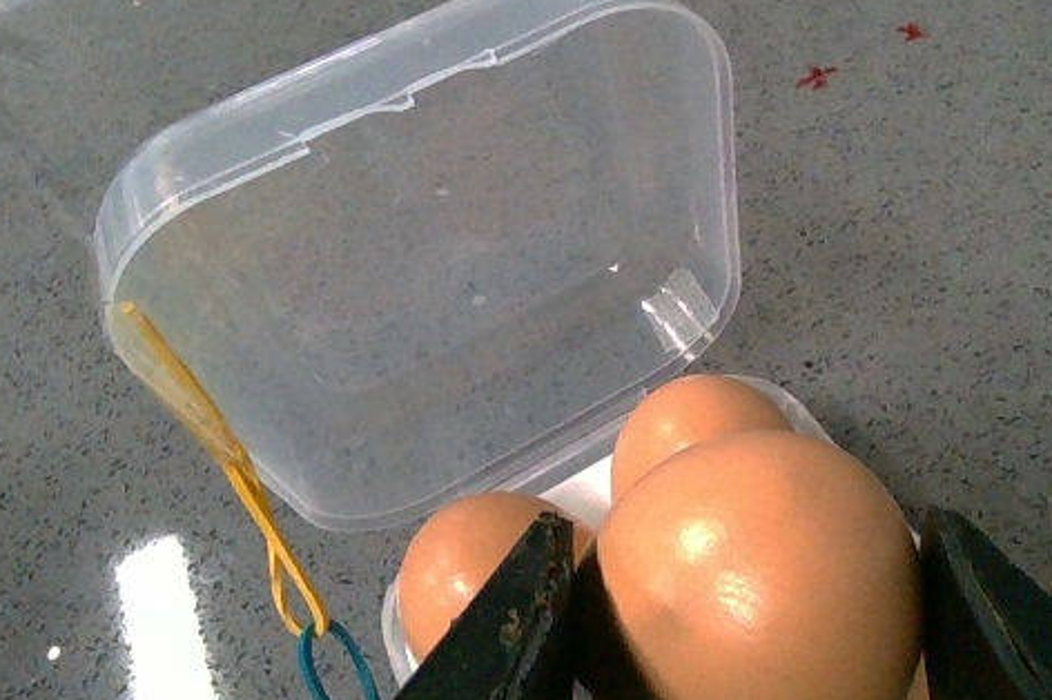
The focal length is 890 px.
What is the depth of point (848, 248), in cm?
28.3
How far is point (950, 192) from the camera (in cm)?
29.1
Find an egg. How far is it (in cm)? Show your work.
Location: (749, 582)
Endpoints: (579, 628), (920, 638)
Size in pixels = √((920 - 579)² + (638 - 628)²) = 341 px
Actual size ≈ 3.6 cm
Depth = focal length × actual size / size in pixels = 890 × 3.6 / 341 = 9.4 cm
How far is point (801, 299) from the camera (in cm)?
27.3
